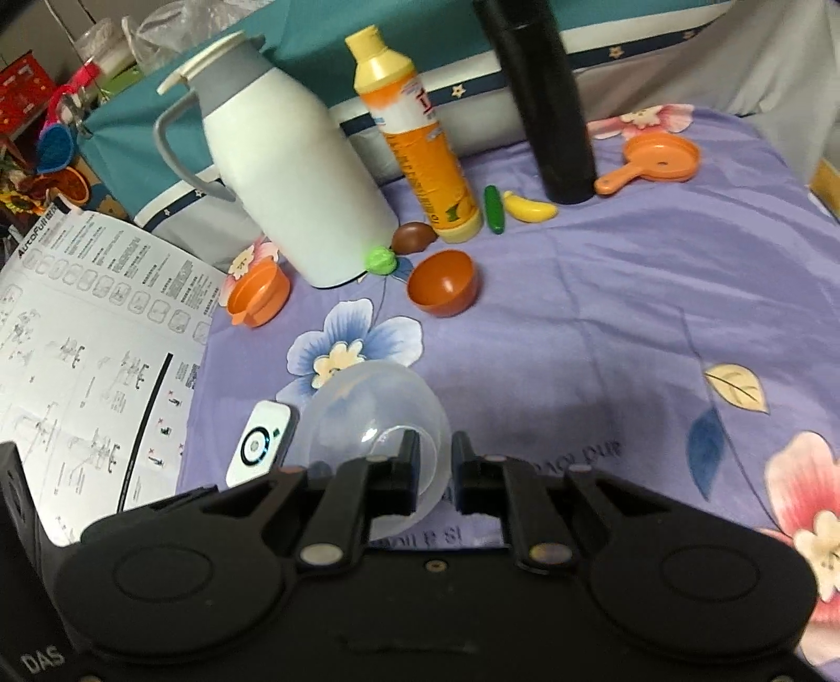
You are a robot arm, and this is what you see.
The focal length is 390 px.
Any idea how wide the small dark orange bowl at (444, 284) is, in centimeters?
6.4 cm
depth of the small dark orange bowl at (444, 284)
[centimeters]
36.4 cm
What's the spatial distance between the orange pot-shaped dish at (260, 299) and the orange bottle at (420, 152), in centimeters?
26.7 cm
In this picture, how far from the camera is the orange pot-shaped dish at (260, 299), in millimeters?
450 mm
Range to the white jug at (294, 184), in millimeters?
351 mm
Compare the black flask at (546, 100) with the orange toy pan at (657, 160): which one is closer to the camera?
the black flask
